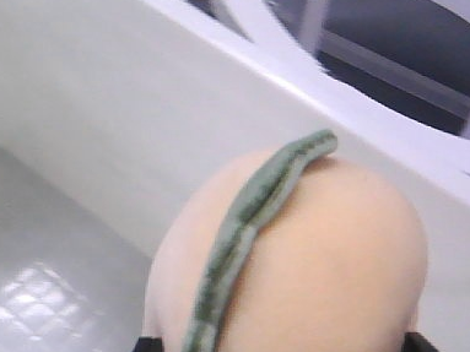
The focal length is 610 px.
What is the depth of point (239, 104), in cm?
25.6
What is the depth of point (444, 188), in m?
0.234
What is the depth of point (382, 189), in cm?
11.1
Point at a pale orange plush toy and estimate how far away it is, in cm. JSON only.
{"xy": [296, 330], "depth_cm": 8.9}
